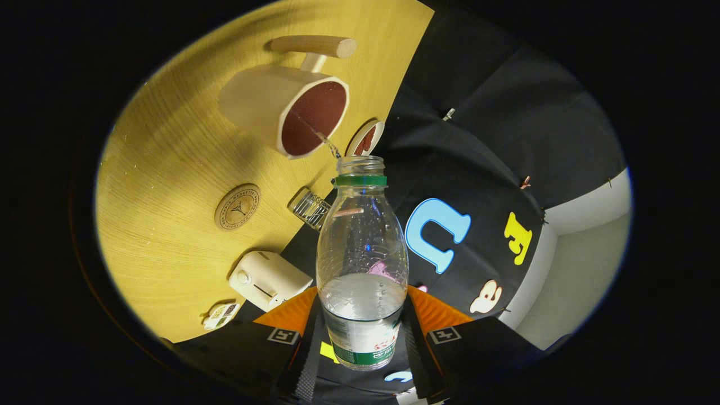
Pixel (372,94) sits 400 millimetres from the camera.
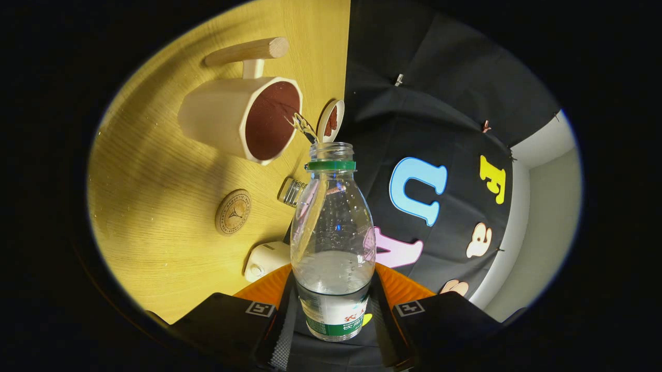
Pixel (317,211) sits 97 millimetres from the camera.
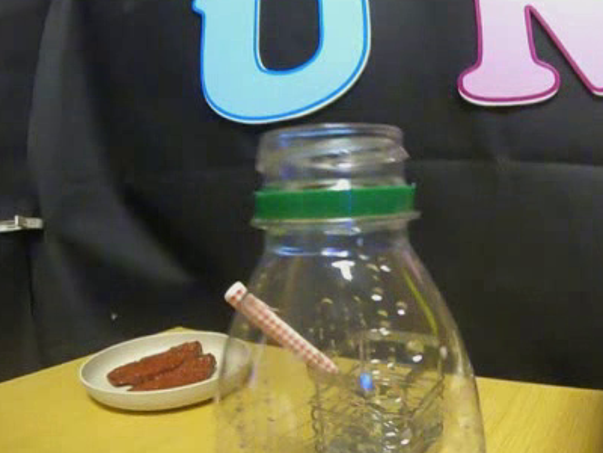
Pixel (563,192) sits 453 millimetres from the camera.
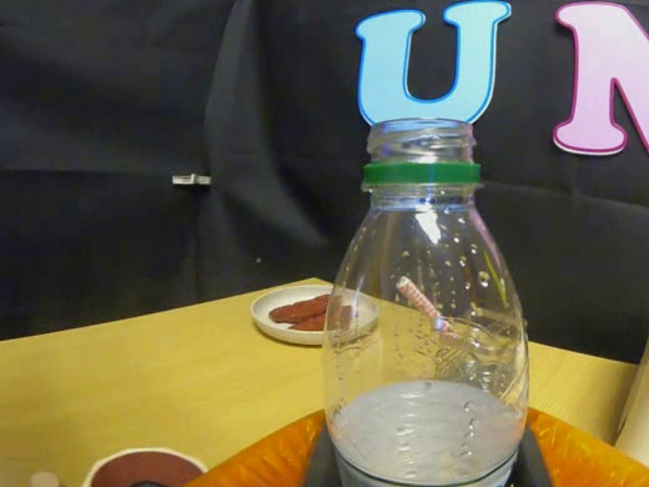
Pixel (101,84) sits 902 millimetres from the camera.
